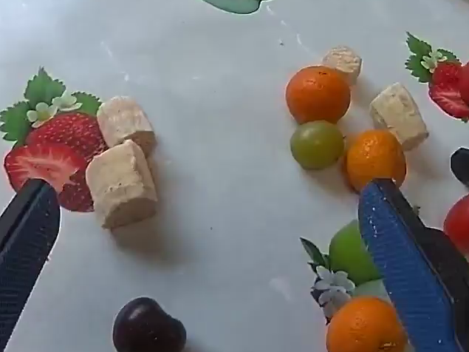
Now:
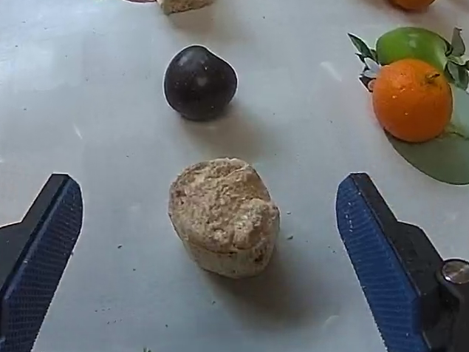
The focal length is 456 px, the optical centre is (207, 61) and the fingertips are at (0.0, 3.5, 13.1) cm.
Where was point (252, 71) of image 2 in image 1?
[201, 299]
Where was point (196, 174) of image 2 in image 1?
out of view
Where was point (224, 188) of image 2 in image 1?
out of view
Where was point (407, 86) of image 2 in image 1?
[364, 325]
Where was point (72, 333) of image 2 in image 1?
out of view
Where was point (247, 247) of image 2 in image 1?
out of view
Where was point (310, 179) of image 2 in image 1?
out of view
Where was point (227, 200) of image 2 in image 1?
out of view
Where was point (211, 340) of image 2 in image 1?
out of view
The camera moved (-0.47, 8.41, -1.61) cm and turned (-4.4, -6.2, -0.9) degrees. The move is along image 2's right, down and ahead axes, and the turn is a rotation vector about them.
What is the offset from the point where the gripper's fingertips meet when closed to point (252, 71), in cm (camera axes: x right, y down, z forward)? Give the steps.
In image 1: (201, 299)
Lens distortion: too large to triangulate
Depth by eye ≈ 20.0 cm
Right of the camera = (x − centre x) × depth ÷ focal length = (252 − 207) × 20.0 ÷ 456 = 2.0 cm
Down from the camera = (y − centre y) × depth ÷ focal length = (71 − 61) × 20.0 ÷ 456 = 0.4 cm
From the fingertips = (right, down, depth) − fingertips = (2.0, 0.4, 20.0) − (0.0, 3.5, 13.1) = (2.0, -3.1, 6.9) cm
Between the fingers? no
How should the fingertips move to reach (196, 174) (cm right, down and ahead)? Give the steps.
In image 1: out of view, so can't triangulate
Depth by eye ≈ 13.9 cm
Right of the camera = (x − centre x) × depth ÷ focal length = (196 − 207) × 13.9 ÷ 456 = -0.3 cm
Down from the camera = (y − centre y) × depth ÷ focal length = (174 − 61) × 13.9 ÷ 456 = 3.4 cm
From the fingertips = (right, down, depth) − fingertips = (-0.3, 3.4, 13.9) − (0.0, 3.5, 13.1) = (-0.3, -0.1, 0.8) cm
Between the fingers? maybe
